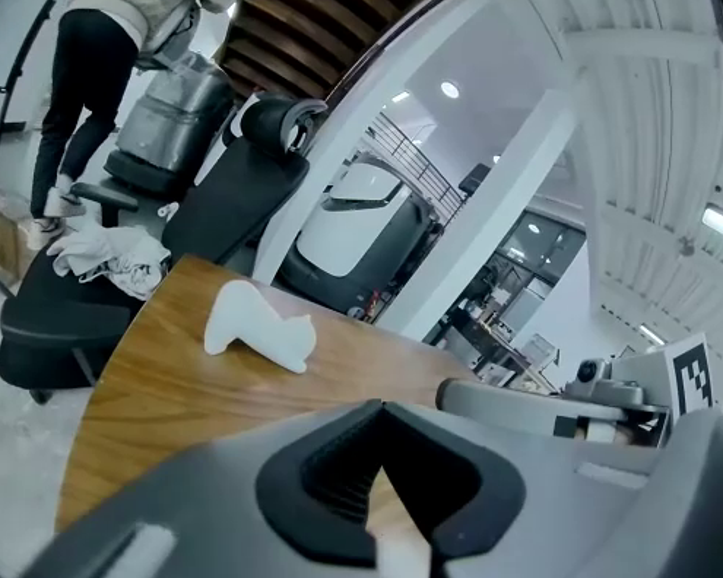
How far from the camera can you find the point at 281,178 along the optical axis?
1.379 ft

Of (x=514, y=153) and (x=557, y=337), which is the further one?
(x=557, y=337)

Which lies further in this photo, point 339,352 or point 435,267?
point 435,267

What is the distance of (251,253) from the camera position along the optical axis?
5.081 feet

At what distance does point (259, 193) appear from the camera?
1.430 ft

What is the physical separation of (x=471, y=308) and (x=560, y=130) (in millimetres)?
1488

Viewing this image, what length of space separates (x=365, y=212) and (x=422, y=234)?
52.5 centimetres

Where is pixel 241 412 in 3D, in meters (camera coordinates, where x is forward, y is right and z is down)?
(0.212, -0.136, 0.135)

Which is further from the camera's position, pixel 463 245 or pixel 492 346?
pixel 492 346

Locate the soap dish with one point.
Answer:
(259, 327)

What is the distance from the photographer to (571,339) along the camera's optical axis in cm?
379.6

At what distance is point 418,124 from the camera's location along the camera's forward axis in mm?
5912

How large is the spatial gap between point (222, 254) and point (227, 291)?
7.83 inches

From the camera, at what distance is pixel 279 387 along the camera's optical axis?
10.83 inches

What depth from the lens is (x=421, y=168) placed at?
6.482 metres

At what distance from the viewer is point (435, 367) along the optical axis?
2.157 feet

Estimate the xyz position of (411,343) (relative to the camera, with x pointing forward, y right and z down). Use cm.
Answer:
(70.5, 16.4, 18.3)

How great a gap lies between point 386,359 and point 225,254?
42.8 centimetres
